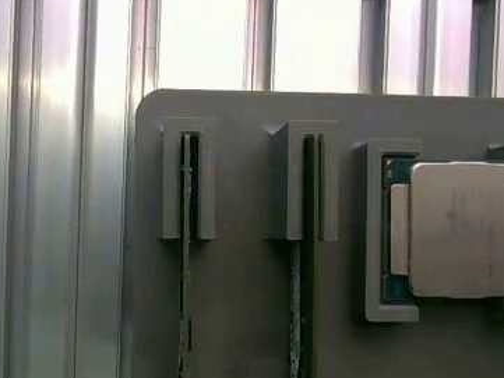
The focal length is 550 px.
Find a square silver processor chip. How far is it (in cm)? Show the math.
Location: (465, 204)
Endpoints: (468, 162), (468, 297)
Size in the image = 297 − 162 = 135 px
Physical size ≈ 4.3 cm
Distance from the camera = focal length × physical size ÷ size in the image = 550 × 4.3 ÷ 135 = 17.5 cm
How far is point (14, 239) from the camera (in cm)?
18.9
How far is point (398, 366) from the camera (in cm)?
18.5
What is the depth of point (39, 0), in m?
0.190
